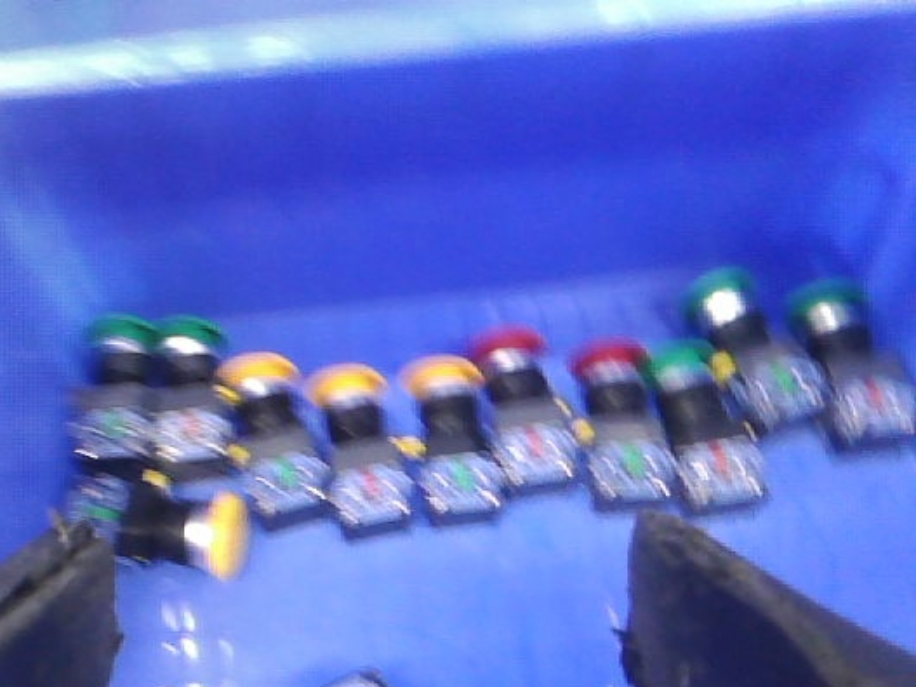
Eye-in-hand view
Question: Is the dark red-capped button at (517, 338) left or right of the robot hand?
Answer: right

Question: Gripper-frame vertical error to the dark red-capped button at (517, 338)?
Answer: down by 5.4cm

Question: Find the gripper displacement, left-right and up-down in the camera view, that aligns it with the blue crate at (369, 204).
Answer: right by 0.8cm, up by 1.0cm

